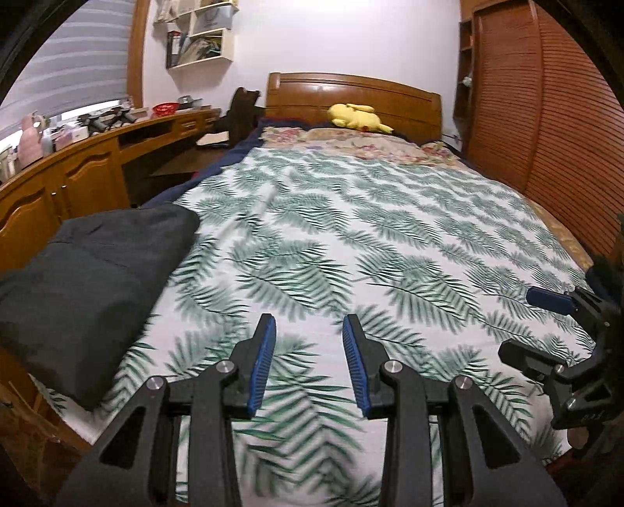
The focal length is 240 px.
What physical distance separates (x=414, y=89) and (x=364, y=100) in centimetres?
47.4

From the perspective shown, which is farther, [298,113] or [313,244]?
[298,113]

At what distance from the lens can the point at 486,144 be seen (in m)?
1.153

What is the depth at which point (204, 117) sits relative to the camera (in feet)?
4.890

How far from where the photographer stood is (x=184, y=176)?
3.481 feet

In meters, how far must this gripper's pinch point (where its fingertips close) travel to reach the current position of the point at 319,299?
0.175

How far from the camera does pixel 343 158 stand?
0.978 m

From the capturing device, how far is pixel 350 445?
0.138 metres

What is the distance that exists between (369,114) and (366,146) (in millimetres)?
396

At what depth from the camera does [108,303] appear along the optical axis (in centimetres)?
19.3

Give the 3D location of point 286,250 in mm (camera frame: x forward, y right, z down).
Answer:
(387, -39, -13)

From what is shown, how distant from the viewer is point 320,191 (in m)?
0.605

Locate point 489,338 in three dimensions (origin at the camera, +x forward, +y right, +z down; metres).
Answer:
(0.248, 0.246, 0.109)

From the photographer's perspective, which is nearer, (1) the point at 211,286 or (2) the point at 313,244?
(1) the point at 211,286

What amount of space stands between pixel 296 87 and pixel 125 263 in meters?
1.881

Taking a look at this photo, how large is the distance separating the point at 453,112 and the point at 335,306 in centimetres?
225.9

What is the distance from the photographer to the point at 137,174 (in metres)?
0.985

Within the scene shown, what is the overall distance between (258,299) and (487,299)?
36.0 centimetres

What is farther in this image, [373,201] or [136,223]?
[373,201]

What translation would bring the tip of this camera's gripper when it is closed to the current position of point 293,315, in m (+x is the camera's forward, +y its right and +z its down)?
(0.145, -0.020, 0.031)

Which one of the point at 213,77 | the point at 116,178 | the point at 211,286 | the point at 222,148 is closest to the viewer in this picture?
the point at 211,286

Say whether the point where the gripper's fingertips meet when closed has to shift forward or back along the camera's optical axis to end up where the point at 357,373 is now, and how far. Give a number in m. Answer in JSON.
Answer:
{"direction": "back", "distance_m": 0.046}

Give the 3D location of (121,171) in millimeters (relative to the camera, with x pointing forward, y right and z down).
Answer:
(791, -869, -402)

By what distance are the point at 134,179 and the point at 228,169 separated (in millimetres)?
688

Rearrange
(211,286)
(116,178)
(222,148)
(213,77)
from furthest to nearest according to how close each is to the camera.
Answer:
(213,77) > (222,148) > (116,178) > (211,286)

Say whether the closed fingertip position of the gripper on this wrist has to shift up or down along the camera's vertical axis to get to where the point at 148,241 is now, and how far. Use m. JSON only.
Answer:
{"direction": "up", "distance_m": 0.061}

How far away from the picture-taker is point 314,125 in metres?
1.587
